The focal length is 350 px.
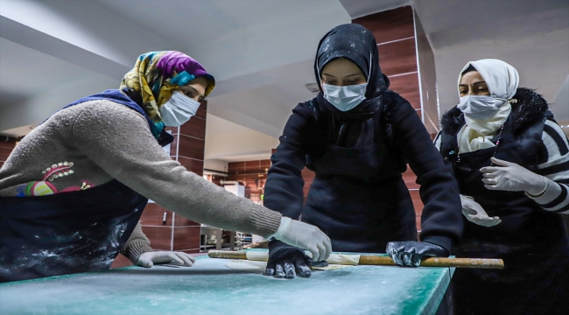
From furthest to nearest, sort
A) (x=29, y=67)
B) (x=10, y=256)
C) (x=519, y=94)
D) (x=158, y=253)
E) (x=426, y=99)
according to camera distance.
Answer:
(x=29, y=67), (x=426, y=99), (x=519, y=94), (x=158, y=253), (x=10, y=256)

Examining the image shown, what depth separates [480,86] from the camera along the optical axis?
1.62 meters

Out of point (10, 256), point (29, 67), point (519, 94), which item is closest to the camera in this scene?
point (10, 256)

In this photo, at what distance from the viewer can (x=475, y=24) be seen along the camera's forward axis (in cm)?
345

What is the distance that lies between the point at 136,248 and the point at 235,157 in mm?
11635

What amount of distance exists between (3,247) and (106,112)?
1.47 feet

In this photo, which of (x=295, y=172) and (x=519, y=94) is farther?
(x=519, y=94)

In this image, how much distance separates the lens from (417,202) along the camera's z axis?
109 inches

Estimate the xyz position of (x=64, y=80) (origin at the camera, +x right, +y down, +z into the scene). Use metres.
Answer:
(-3.56, -1.24, 5.60)

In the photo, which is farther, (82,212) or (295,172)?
(295,172)

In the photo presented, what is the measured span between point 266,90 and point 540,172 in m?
5.17

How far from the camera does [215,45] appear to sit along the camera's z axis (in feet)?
14.5

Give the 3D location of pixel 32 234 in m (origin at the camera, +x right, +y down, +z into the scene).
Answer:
(-0.66, 0.20, 0.91)

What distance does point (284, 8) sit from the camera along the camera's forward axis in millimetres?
3662

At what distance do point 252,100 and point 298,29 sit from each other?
107 inches

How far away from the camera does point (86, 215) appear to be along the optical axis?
968mm

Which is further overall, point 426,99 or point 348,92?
point 426,99

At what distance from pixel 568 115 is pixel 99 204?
7.95 meters

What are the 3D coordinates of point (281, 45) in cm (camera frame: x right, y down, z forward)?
(-3, -127, 395)

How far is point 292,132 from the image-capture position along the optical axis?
137 cm

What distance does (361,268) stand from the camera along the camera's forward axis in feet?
3.31

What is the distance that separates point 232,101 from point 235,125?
3.09m

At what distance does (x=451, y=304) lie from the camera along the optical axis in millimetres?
1169
